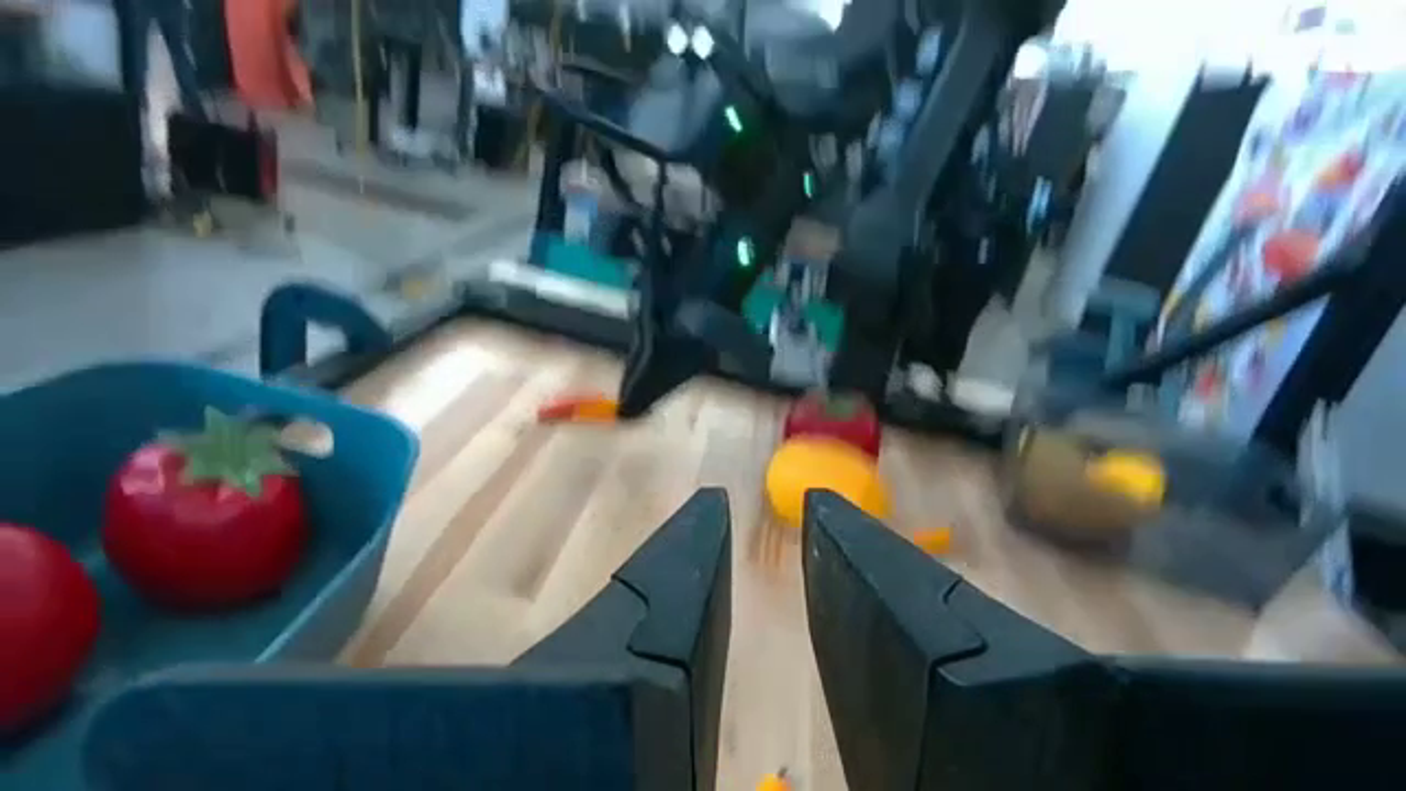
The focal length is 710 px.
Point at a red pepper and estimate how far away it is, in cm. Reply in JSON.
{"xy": [822, 416], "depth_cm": 47.9}
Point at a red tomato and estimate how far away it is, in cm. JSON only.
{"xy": [51, 607], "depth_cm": 21.5}
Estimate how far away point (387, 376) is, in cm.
51.1
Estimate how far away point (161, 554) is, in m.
0.257
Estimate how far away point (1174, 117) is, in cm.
328.6
